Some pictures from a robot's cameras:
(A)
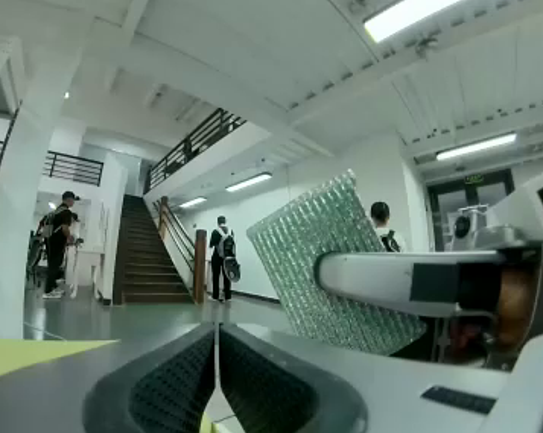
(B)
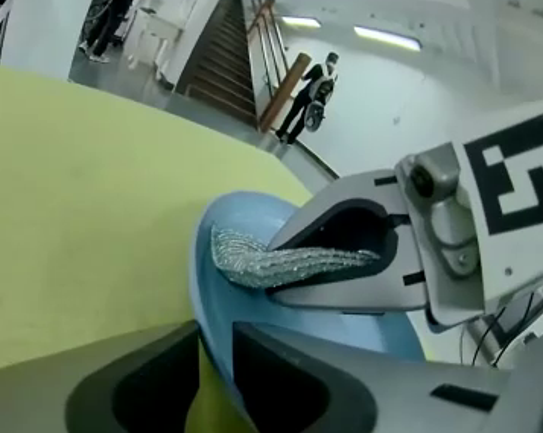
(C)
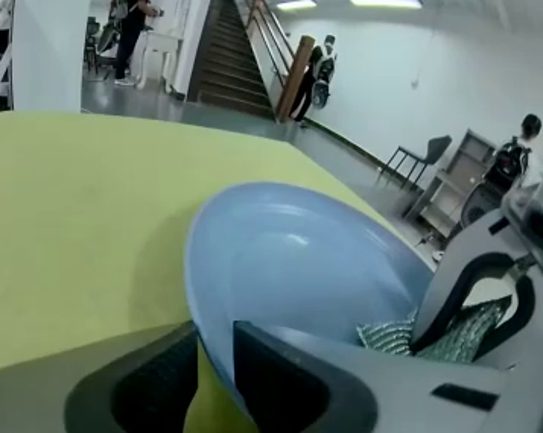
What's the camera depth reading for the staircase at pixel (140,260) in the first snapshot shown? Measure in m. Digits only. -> 3.85
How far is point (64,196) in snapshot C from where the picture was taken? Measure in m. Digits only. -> 0.15
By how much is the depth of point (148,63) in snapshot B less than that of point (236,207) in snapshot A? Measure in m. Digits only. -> 2.32
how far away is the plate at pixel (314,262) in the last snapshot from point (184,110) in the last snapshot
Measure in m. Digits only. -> 2.51
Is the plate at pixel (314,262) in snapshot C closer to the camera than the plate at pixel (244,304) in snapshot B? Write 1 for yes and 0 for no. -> 0
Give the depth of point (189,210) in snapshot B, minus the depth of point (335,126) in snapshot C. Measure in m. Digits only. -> -3.88
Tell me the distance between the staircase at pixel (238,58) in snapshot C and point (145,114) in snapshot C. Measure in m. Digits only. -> 2.53
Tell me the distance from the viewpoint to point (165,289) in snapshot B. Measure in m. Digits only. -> 0.14
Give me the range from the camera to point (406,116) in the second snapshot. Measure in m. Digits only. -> 3.22
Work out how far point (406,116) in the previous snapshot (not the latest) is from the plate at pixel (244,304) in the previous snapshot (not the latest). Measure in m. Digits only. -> 4.01
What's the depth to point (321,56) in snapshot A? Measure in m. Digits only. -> 2.00
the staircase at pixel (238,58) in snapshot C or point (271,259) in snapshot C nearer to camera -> point (271,259) in snapshot C
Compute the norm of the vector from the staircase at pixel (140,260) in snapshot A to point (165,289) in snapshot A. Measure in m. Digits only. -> 0.83
